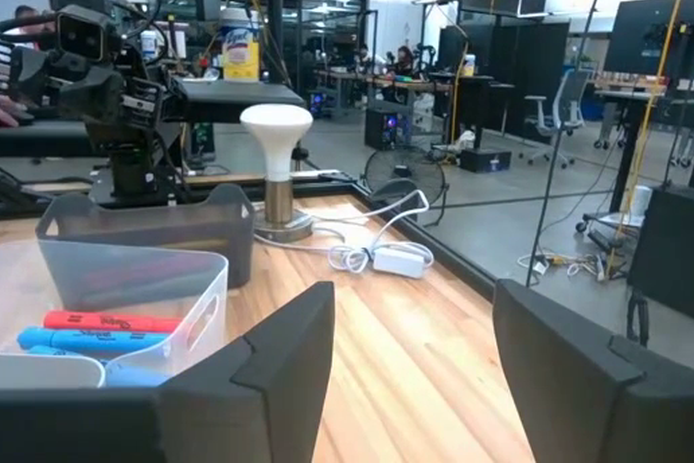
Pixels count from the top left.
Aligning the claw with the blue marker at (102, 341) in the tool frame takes 9.2 in left and 6.2 in down.
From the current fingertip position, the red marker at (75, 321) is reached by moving 10.6 in left, 6.1 in down and 8.8 in forward.
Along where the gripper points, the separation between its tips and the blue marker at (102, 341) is 7.9 in.
